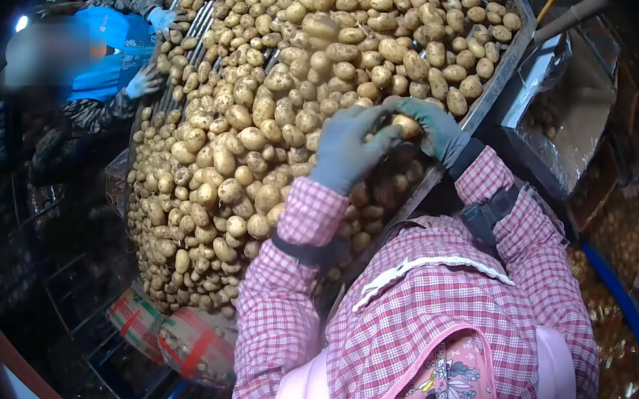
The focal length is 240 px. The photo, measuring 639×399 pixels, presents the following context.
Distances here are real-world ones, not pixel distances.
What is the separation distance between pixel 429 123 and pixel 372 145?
10.1 cm

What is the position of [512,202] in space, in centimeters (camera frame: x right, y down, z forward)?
(28.9, -0.5, 26.9)

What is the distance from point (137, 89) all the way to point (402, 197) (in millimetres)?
919

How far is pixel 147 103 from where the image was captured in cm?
71.5

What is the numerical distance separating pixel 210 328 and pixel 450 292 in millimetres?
872

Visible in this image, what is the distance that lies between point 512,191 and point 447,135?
0.442 ft

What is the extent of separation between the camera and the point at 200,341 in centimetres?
66.8

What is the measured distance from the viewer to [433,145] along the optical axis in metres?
0.342

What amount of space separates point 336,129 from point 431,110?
0.520 ft

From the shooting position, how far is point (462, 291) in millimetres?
160

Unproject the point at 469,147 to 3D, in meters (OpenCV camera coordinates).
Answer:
(0.224, -0.083, 0.299)

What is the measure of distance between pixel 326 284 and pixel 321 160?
39.5 centimetres

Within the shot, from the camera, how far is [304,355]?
22.8cm

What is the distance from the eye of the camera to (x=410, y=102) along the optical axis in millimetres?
341

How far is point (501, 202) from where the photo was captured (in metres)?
0.277

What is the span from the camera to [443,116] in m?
0.320

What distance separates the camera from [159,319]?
2.924ft

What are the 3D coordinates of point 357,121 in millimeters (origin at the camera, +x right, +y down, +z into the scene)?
(54, -111, 323)
